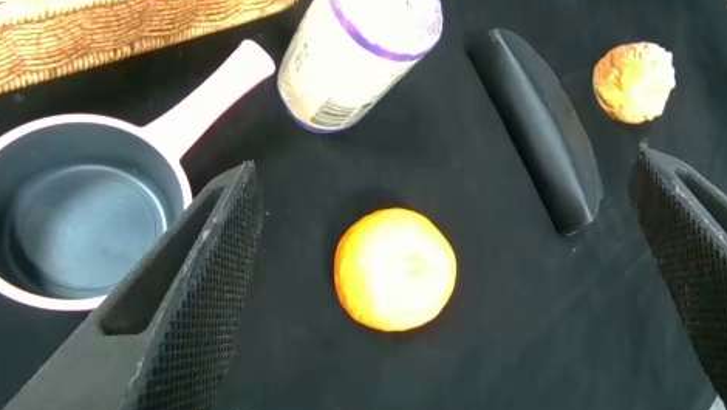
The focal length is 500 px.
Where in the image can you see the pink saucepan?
(65, 214)

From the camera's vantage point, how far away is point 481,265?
14.22 inches

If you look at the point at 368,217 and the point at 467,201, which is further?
the point at 467,201

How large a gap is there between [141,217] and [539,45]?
0.360 meters

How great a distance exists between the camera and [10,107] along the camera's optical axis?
0.275 metres

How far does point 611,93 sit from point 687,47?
196mm

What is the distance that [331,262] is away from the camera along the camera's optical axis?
0.318m

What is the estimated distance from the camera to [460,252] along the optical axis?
1.169 feet

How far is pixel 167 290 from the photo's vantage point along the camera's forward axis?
3.56 inches

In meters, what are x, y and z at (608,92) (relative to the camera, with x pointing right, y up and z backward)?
(0.233, 0.107, -0.452)

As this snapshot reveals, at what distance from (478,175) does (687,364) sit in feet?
0.867

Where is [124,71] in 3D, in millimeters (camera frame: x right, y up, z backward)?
(-140, 78, -302)

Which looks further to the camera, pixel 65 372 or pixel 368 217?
pixel 368 217

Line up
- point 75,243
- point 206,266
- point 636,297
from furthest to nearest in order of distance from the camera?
point 636,297 > point 75,243 > point 206,266

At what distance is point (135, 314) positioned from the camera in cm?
8.5

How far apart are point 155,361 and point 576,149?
37.8cm

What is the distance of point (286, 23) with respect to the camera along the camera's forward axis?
34.9 centimetres

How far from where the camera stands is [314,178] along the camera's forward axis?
0.327 m
